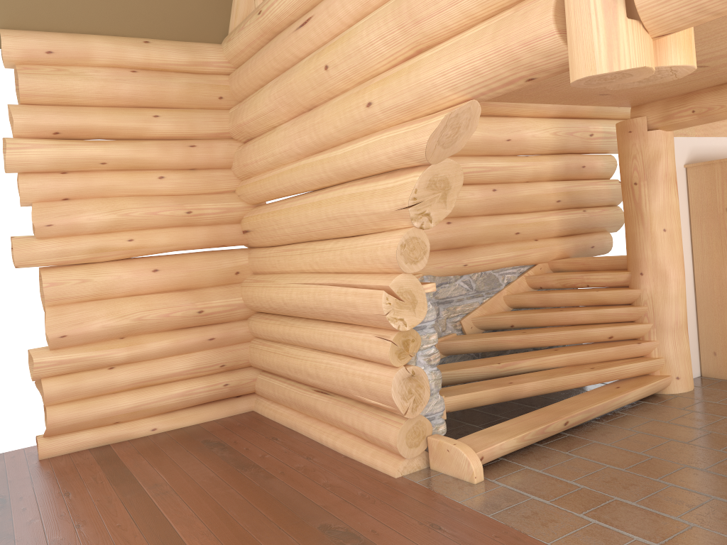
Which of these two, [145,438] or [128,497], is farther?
[145,438]

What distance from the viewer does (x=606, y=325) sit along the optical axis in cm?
678

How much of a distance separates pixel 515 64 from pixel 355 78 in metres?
1.85

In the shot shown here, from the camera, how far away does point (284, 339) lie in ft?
22.2

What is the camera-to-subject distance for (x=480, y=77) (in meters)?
3.84

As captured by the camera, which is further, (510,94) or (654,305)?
(654,305)

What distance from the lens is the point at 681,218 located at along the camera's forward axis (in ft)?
23.0

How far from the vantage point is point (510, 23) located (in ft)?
11.6

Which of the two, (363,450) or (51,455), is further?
(51,455)

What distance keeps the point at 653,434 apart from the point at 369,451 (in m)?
2.46

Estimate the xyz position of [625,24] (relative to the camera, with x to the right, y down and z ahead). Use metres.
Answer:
(1.22, -1.16, 2.95)

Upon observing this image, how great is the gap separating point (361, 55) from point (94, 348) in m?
4.22

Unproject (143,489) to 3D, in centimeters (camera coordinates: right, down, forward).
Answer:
(-187, 184, 535)

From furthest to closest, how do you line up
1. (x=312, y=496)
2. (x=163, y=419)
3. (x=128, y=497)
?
(x=163, y=419) > (x=128, y=497) > (x=312, y=496)

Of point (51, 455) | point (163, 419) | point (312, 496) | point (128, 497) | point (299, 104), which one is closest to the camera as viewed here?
point (312, 496)

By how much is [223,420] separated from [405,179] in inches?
159

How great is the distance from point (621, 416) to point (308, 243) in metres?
3.49

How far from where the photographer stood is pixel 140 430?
6943mm

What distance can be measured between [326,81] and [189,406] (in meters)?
4.07

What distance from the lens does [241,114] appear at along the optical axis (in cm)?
702

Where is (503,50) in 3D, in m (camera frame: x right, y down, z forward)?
(0.80, -1.27, 3.60)

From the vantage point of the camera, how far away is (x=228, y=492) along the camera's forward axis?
508 cm

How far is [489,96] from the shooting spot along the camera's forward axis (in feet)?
13.1
